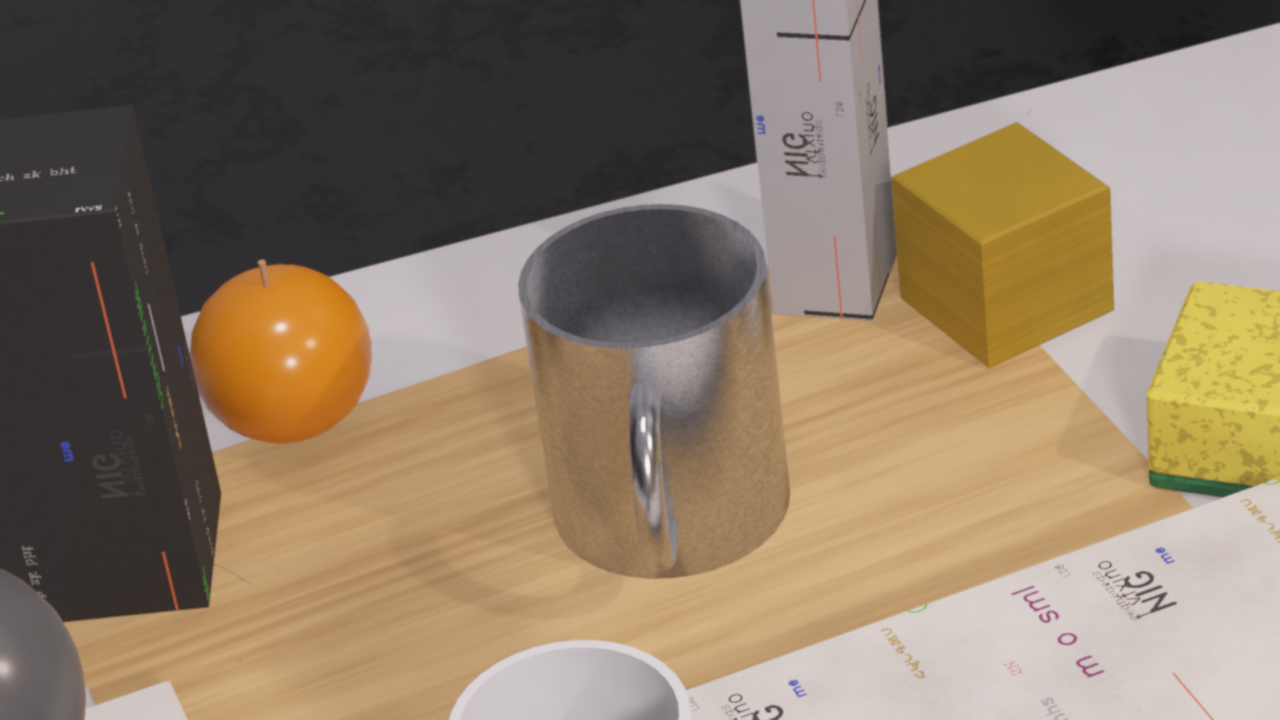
Give the depth of pixel x=889, y=573 relative to the camera. (in m) Digits only.
1.15
From this vantage point, how far off is the mug @ x=663, y=412, in m? Digits only.
1.12
Checking: how far is pixel x=927, y=168 from my camera right now, in m? Digits only.
1.24
In three-dimensional space, how far apart are the mug @ x=663, y=412 and the block @ x=1004, y=243, in m? Digits only.
0.16
In the actual world, pixel x=1071, y=359 is how far from pixel x=927, y=168, in m? Digits only.
0.09
